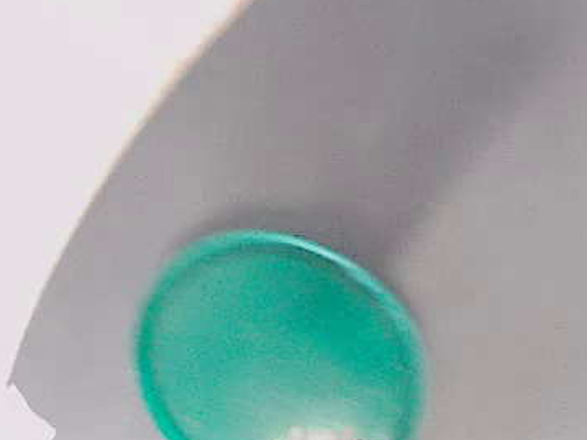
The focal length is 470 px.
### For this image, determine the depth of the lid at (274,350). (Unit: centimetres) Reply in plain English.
In this image, the depth of the lid at (274,350) is roughly 12.8 cm.

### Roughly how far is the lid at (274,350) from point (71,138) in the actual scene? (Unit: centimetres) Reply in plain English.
In the real scene, the lid at (274,350) and point (71,138) are separated by 10.1 cm, point to point.

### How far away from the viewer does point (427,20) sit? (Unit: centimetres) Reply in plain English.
Point (427,20) has a depth from the camera of 12.7 cm.

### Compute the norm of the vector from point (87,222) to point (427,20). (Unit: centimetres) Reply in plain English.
The distance of point (87,222) from point (427,20) is about 12.7 cm.

